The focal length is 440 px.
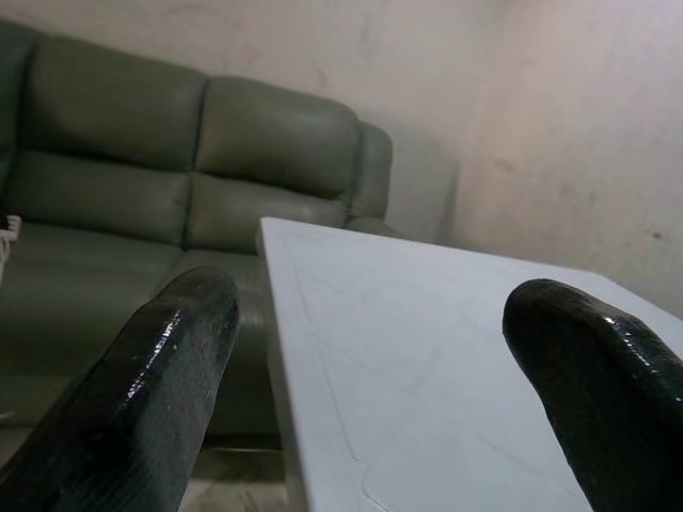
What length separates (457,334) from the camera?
48.9 centimetres

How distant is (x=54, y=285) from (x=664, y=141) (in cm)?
135.5

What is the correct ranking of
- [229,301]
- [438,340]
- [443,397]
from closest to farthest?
[229,301] → [443,397] → [438,340]

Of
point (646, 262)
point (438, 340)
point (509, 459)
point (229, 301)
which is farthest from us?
point (646, 262)

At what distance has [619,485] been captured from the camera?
0.07 meters

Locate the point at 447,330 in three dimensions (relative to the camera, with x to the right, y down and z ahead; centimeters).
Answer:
(11.4, 8.3, 49.2)

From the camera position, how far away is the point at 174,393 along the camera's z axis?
0.07m

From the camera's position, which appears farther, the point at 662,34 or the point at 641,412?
the point at 662,34

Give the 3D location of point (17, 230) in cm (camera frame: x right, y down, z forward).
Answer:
(-79.7, -6.3, 104.0)

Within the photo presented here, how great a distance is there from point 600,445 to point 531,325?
26 millimetres

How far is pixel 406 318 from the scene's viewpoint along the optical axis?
1.628 ft

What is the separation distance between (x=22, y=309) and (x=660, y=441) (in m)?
1.02

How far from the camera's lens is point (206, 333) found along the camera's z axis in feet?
0.26

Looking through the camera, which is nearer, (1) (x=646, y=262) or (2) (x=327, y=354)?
(2) (x=327, y=354)

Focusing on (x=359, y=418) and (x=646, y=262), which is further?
(x=646, y=262)

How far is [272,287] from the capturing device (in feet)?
1.60

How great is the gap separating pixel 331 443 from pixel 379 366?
0.12 m

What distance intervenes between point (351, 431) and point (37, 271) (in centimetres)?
88.6

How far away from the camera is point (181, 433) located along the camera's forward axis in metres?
0.07

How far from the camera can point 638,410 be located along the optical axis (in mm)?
64

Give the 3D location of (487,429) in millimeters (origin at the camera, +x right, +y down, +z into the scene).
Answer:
(107, 132, 332)

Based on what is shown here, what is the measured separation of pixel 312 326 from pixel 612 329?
36.0 centimetres

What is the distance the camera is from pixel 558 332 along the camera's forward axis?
8.2 cm
